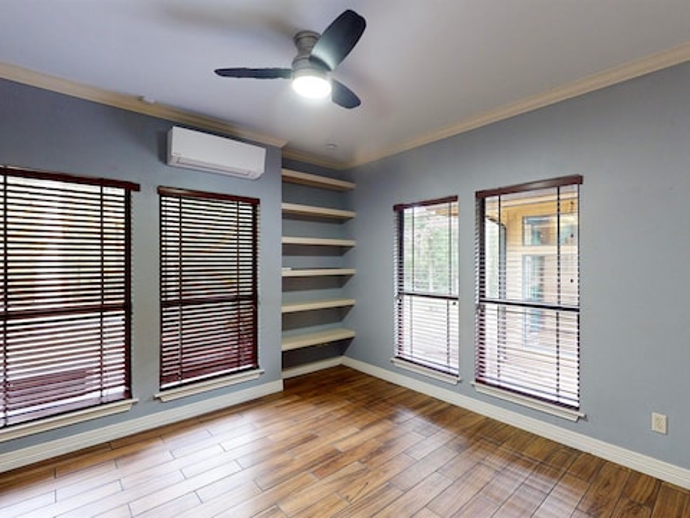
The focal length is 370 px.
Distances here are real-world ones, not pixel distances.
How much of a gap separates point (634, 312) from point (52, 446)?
4033 mm

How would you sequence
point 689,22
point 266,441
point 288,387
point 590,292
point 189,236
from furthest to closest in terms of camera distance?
point 288,387
point 189,236
point 266,441
point 590,292
point 689,22

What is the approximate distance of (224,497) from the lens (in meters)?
2.24

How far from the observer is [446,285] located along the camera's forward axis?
3536 millimetres

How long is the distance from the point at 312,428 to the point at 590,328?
2.24m

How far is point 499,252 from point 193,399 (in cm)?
295

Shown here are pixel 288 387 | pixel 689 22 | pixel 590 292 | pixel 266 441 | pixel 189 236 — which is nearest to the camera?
pixel 689 22

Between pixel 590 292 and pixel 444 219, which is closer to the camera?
pixel 590 292

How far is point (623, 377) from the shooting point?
2229mm

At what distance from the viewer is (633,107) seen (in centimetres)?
217

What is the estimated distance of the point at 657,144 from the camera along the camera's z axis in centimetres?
206

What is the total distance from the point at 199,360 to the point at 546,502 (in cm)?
288

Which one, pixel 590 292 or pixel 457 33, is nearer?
pixel 457 33

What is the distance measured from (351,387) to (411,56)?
3.11m

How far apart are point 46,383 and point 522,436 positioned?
11.3 ft

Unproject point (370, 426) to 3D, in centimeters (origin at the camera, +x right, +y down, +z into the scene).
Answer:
(23, 136, 300)

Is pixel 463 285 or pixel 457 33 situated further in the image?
pixel 463 285

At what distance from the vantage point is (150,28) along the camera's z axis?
2.13 m

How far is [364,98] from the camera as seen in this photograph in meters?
2.85

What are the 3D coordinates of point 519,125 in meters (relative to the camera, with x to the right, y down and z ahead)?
(1.42, -1.07, 2.82)

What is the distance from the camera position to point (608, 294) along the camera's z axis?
2296 millimetres

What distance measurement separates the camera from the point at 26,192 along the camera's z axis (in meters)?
2.76

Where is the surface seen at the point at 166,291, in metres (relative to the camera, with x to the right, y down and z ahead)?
(-1.45, 0.27, 3.29)
